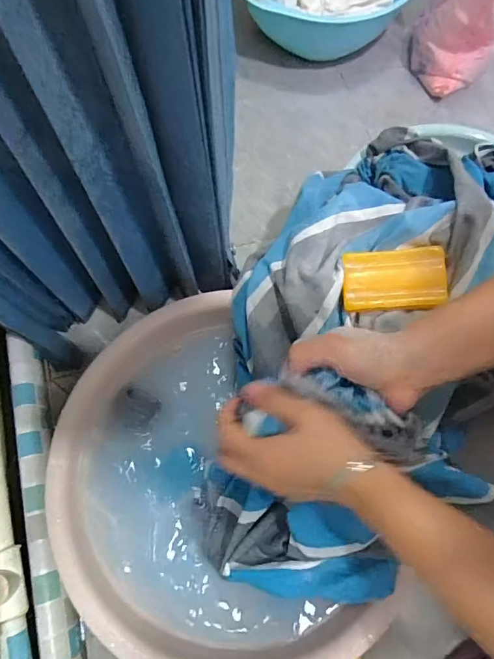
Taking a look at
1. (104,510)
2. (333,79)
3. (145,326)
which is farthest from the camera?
(333,79)

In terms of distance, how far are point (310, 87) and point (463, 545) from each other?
2.627 feet

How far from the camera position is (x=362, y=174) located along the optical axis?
22.83 inches

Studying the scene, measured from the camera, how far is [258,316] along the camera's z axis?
462 millimetres

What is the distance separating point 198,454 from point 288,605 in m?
0.175

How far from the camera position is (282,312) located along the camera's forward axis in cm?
47.3

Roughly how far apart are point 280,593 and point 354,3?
92.5 cm

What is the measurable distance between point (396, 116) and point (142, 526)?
77.9 centimetres

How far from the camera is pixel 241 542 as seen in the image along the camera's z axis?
43.9cm

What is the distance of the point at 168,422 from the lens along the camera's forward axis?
19.79 inches

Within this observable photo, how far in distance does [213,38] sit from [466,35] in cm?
64.5

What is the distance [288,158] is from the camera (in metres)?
0.753

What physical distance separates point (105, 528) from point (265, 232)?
18.98 inches

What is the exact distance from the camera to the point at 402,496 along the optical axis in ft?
0.945

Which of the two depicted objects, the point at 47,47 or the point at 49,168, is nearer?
the point at 47,47

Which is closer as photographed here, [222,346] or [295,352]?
[295,352]

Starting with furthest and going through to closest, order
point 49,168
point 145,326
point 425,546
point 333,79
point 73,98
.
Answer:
point 333,79 → point 145,326 → point 49,168 → point 73,98 → point 425,546

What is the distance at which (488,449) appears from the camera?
57.3 cm

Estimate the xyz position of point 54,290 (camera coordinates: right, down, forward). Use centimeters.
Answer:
(-24.1, -4.9, 54.6)

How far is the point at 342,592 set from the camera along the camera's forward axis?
0.418 metres

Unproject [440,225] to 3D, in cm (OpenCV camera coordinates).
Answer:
(20.5, -11.0, 45.3)

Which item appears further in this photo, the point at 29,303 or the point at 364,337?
the point at 29,303

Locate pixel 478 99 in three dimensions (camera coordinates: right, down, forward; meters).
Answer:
(0.438, -0.433, 0.807)
